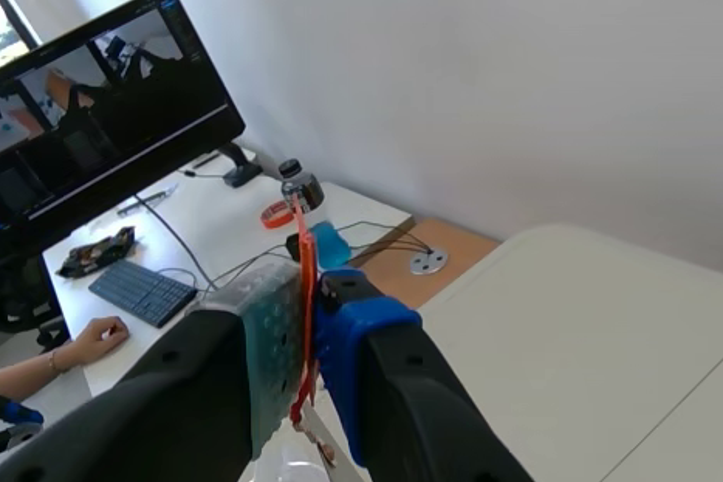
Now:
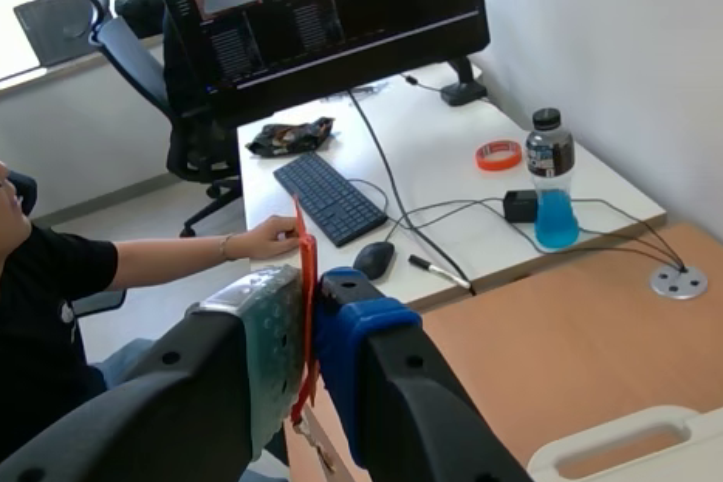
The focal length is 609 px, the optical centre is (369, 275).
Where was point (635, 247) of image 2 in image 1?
[395, 246]
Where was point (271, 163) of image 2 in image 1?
[84, 280]
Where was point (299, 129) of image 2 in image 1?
[103, 244]
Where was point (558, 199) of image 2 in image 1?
[325, 229]
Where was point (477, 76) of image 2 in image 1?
[252, 158]
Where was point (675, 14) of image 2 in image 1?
[358, 69]
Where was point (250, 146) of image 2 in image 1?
[60, 272]
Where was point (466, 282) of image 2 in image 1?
hidden
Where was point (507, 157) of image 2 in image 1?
[286, 213]
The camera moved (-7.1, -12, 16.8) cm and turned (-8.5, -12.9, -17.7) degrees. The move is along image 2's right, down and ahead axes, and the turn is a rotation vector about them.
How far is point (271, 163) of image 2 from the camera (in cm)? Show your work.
Same point in image 1: (84, 280)
Lens distortion: small
Without the rotation = (84, 280) rotated by (8.5, 12.9, 17.7) degrees = (257, 131)
Disparity in y = 131 - 163 = -32 px
Pixels from centre = 131 - 275 = -144 px
Depth = (focal length × move down - pixels from centre × move ahead) / disparity = (609 × (-12) - (-144) × 16.8) / (-32) = (-7308 - (-2419.2)) / (-32) = -4888.8 / (-32) = 152.8 cm
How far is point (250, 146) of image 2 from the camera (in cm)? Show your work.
Same point in image 1: (60, 272)
Lens distortion: small
Without the rotation = (60, 272) rotated by (8.5, 12.9, 17.7) degrees = (238, 117)
Disparity in y = 117 - 146 = -29 px
Pixels from centre = 117 - 275 = -158 px
Depth = (focal length × move down - pixels from centre × move ahead) / disparity = (609 × (-12) - (-158) × 16.8) / (-29) = (-7308 - (-2654.4)) / (-29) = -4653.6 / (-29) = 160.5 cm
